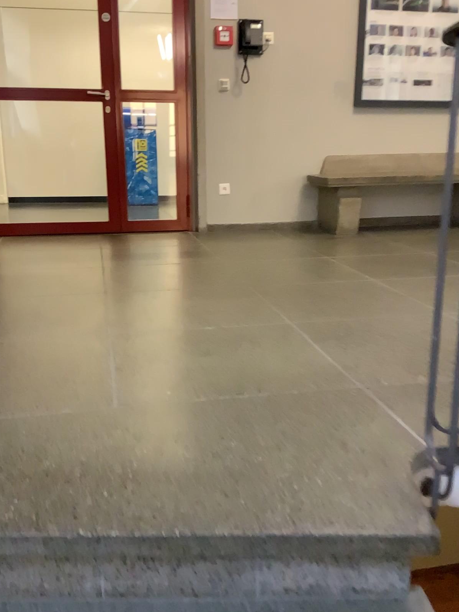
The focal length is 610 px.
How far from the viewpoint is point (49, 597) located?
4.00 ft

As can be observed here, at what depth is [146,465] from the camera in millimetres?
1376

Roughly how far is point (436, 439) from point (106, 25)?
13.3ft

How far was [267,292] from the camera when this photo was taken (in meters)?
2.92

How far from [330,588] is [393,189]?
12.6 ft

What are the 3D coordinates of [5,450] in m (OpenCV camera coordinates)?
(-0.53, 0.34, 1.44)

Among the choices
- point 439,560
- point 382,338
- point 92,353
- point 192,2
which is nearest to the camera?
point 439,560

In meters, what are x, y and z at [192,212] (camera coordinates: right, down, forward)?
(-0.30, -0.75, 4.89)

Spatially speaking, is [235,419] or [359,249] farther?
[359,249]

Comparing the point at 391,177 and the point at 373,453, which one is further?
the point at 391,177

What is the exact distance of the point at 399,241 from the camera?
4.39m

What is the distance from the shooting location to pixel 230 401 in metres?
1.71

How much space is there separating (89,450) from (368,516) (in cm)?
65

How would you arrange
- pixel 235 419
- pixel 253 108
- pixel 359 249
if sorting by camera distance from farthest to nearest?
pixel 253 108
pixel 359 249
pixel 235 419

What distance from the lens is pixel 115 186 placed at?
15.9 ft

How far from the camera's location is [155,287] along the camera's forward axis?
3024mm

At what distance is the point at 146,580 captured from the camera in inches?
48.2

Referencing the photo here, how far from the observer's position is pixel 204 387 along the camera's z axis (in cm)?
181

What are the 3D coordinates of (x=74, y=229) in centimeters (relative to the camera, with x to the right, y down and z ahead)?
(-123, -61, 485)

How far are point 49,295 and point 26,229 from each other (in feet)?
7.10

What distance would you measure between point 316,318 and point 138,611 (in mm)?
1523

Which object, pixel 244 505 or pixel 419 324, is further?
pixel 419 324

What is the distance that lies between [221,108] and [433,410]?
146 inches
